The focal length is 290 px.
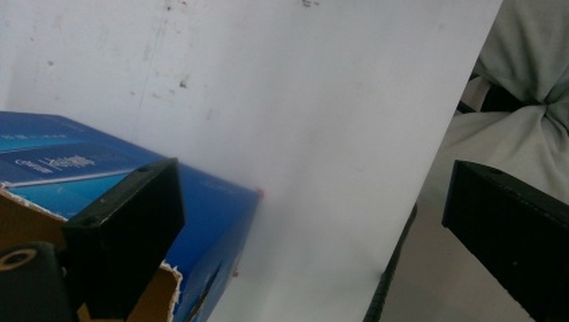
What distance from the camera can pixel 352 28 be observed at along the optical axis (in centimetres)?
26.9

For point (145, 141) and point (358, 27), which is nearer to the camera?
point (358, 27)

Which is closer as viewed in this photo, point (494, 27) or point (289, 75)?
point (289, 75)

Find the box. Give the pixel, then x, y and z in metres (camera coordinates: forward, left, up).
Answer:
[82, 167], at (0.207, 0.145, -0.004)

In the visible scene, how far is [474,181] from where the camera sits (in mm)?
85

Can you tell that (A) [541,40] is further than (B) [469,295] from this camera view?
No

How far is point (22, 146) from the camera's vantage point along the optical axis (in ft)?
0.67

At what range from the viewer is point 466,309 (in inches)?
37.42

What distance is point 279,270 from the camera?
0.31 meters

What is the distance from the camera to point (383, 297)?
284 millimetres

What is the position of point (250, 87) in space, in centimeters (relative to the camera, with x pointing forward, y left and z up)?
(28.8, 3.4, 7.3)

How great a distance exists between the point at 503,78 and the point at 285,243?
0.40 metres

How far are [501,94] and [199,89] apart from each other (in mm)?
479

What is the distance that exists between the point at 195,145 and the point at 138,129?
0.07 m

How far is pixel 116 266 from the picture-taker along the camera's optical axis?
6.7cm

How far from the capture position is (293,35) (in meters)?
0.28

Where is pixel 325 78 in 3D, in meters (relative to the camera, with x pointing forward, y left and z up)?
(0.277, -0.039, 0.079)

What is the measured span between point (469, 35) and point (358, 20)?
0.10 meters
